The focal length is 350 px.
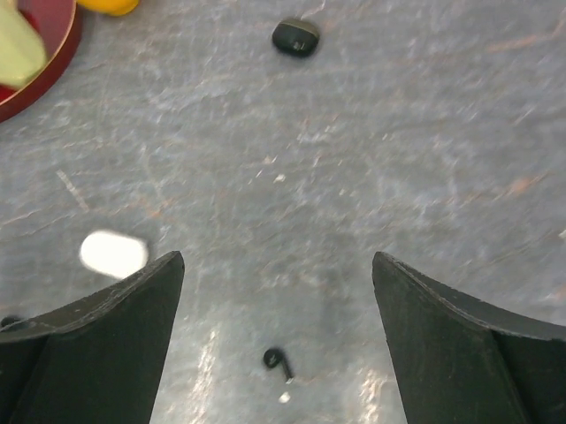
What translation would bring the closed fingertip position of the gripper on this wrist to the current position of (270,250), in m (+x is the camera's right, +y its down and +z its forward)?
(-0.009, 0.016, 0.184)

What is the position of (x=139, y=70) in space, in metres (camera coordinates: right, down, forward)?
(-0.177, -0.178, 0.428)

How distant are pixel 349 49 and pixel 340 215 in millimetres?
208

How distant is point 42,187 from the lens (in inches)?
15.16

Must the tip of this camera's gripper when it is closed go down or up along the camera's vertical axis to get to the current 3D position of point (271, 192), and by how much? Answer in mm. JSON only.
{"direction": "up", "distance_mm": 42}

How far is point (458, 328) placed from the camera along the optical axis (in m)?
0.078

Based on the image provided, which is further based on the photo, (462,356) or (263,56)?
(263,56)

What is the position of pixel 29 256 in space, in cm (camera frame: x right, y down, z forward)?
(-26.4, 4.6, 35.8)

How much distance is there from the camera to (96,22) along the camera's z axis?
0.466m

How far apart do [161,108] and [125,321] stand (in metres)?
0.359

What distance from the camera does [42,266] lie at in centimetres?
35.3

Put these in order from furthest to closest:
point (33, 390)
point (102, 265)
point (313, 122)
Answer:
1. point (313, 122)
2. point (102, 265)
3. point (33, 390)

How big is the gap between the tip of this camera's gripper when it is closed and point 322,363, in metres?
0.185

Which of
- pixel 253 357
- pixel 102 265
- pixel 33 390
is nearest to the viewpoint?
pixel 33 390

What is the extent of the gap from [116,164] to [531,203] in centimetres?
42.7

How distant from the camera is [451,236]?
31.9 cm

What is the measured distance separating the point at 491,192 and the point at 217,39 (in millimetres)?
360

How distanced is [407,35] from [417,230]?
0.786 ft

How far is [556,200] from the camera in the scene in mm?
320

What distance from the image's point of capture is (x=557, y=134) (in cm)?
34.1

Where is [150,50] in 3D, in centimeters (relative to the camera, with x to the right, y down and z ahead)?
(-16.7, -20.7, 43.8)

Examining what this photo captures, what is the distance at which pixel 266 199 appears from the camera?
0.351m

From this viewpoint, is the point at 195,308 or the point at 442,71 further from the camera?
the point at 442,71

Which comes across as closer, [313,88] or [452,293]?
[452,293]

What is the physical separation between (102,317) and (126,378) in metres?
0.025

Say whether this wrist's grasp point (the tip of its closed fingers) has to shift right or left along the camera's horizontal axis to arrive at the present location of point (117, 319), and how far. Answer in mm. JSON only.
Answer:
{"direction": "left", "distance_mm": 41}

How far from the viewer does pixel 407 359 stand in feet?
0.359
